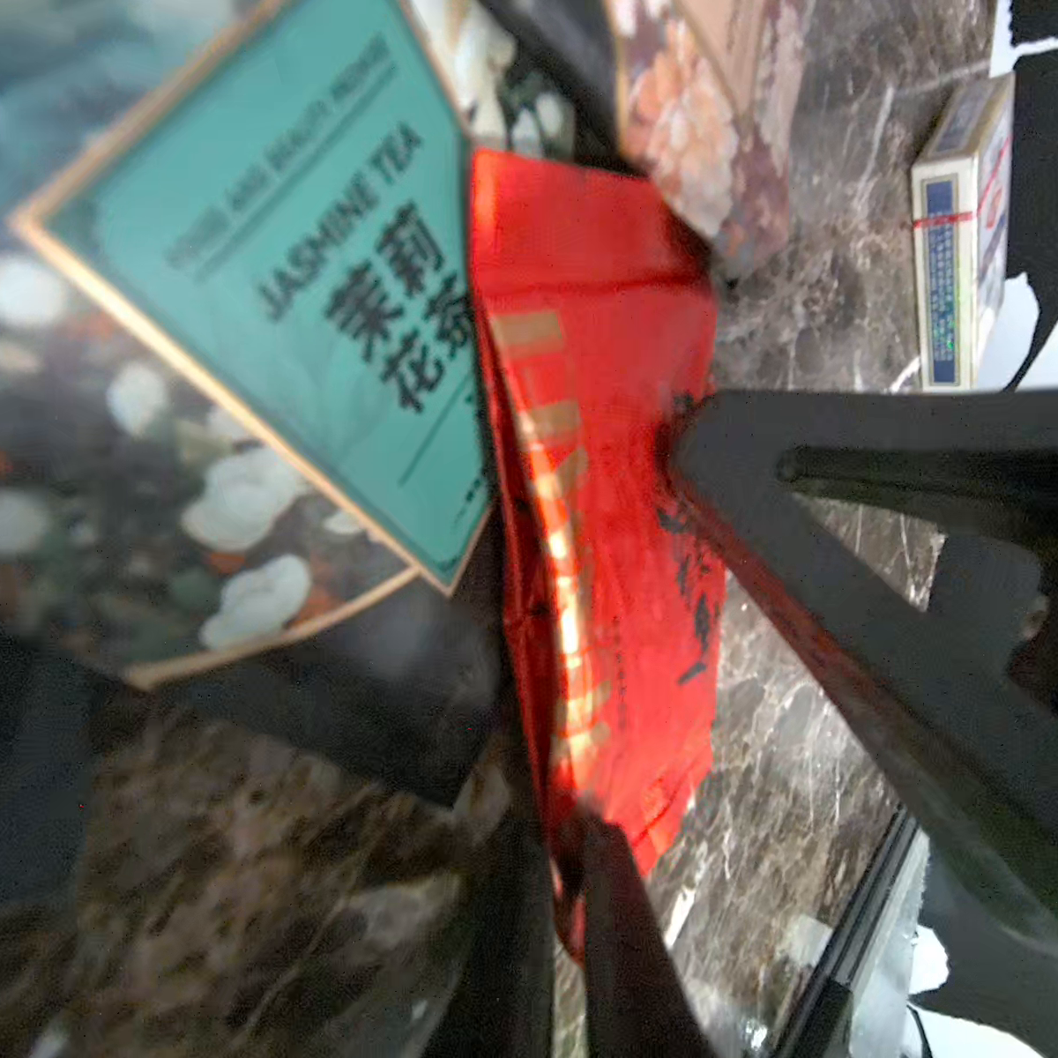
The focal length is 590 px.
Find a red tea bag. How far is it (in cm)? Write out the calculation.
Position in the image: (640, 592)
Endpoints: (581, 168), (649, 871)
Size in the image = sqrt((649 - 581)^2 + (871 - 168)^2) = 706 px
Real size ≈ 10.9 cm
Depth = focal length * real size / size in the image = 590 * 10.9 / 706 = 9.1 cm
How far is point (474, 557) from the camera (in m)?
0.075
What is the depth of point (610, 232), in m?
0.077
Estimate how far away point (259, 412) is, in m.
0.051
